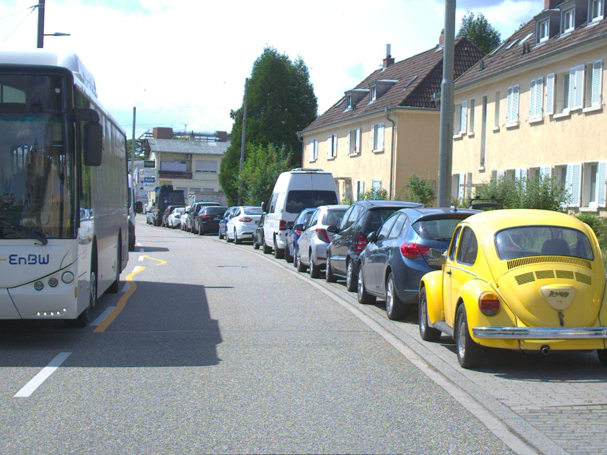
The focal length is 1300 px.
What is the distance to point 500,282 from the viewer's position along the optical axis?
11.9 m

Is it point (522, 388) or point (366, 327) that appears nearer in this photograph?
point (522, 388)

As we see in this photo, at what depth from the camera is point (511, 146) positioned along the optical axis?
47197 mm

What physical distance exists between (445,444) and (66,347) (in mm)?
6362

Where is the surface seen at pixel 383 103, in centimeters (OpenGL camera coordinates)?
(438, 677, -7128)

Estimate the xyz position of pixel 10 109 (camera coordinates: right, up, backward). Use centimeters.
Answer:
(-313, 126, -1387)

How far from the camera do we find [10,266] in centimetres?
1374

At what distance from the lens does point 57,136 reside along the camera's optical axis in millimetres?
14087

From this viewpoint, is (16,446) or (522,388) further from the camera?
(522,388)

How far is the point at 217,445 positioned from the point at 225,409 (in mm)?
1426

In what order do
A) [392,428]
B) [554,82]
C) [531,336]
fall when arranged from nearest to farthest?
1. [392,428]
2. [531,336]
3. [554,82]

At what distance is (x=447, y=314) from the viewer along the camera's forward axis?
14.0 metres

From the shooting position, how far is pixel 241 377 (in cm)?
1165

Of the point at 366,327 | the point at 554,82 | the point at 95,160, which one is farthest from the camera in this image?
the point at 554,82

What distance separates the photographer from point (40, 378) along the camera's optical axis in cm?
1158

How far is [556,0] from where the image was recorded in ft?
173

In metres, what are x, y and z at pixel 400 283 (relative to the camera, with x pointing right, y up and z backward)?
(1.27, -0.72, -16.96)

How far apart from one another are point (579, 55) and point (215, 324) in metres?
25.9

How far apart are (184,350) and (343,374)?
2374mm

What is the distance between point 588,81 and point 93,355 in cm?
2860

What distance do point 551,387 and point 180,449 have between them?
408 cm

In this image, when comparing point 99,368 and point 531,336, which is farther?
point 99,368

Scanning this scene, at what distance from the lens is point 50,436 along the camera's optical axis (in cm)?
873
